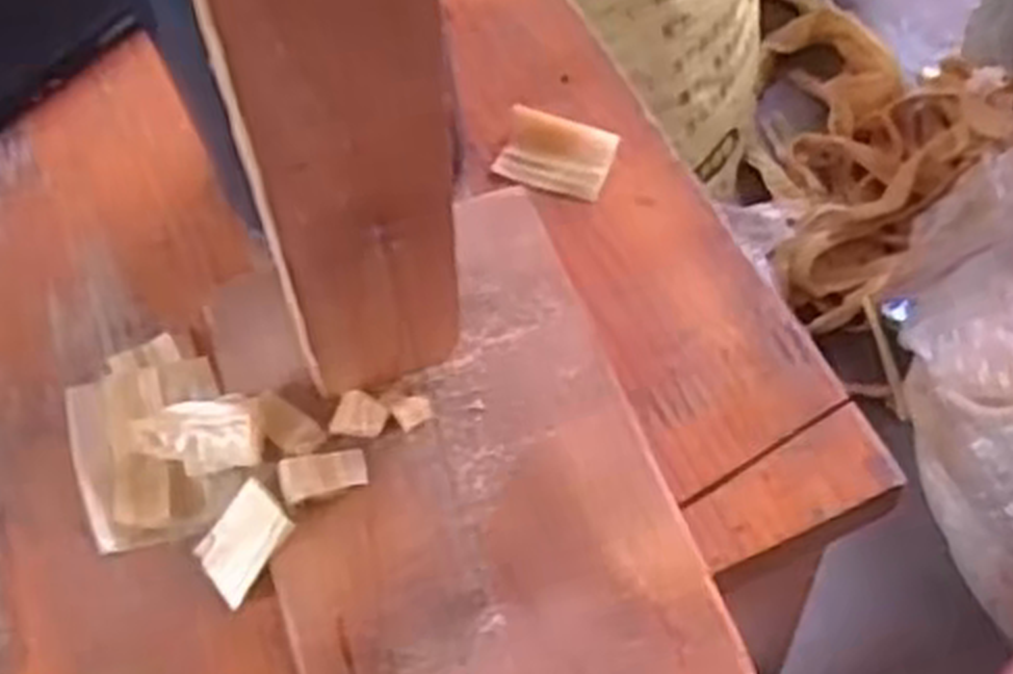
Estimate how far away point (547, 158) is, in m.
0.366
